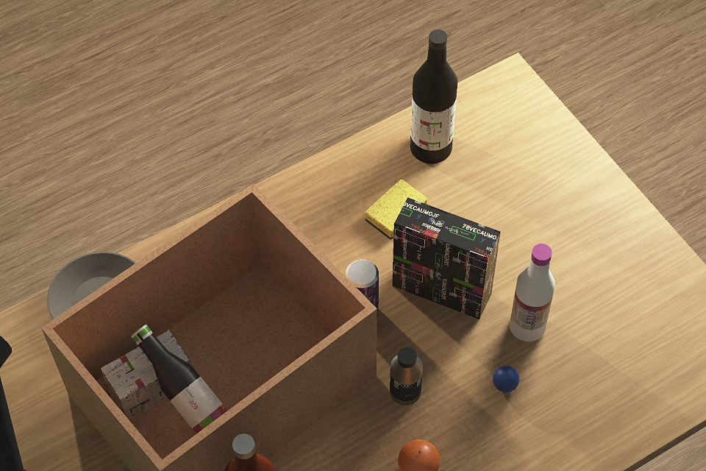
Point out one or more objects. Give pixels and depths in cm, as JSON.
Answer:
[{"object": "box", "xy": [444, 257], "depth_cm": 222.0}]

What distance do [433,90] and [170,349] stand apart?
0.610 metres

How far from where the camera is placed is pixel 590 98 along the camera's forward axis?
3557 mm

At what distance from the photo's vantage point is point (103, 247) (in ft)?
10.926

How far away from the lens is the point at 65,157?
3.473m

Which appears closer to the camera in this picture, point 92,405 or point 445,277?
point 92,405

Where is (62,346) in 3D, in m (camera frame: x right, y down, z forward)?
(-0.428, 0.163, 2.062)

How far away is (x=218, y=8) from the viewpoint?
12.249 feet

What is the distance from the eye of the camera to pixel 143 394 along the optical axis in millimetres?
2197

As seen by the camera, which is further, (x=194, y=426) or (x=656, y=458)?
(x=656, y=458)

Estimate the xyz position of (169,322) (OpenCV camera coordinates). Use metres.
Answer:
(-0.303, 0.144, 2.309)

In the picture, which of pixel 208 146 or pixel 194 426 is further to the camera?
pixel 208 146

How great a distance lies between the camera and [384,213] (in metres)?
2.415

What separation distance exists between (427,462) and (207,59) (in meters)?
1.777

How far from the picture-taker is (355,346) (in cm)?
213.4

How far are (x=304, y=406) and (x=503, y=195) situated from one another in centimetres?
56.8

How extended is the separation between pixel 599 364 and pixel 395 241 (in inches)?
15.42

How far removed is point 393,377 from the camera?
7.169 feet
